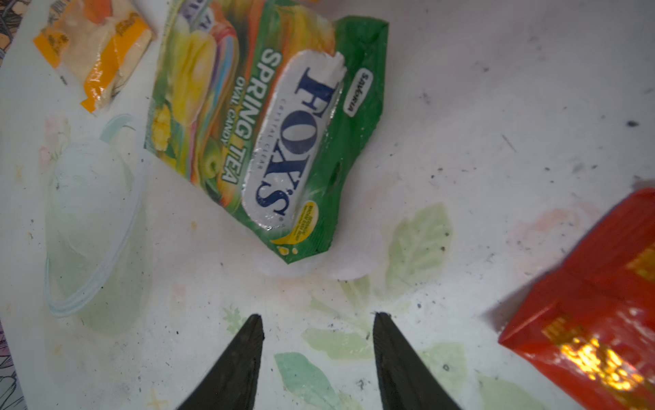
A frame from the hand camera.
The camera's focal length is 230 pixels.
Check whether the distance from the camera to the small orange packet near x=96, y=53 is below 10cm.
No

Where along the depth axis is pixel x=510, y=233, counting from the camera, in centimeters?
~11.1cm

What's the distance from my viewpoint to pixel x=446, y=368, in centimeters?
~12.6cm

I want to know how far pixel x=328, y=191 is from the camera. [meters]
~0.131m

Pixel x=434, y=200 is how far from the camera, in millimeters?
~123mm

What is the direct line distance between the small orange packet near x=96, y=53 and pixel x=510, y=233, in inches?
~12.4in

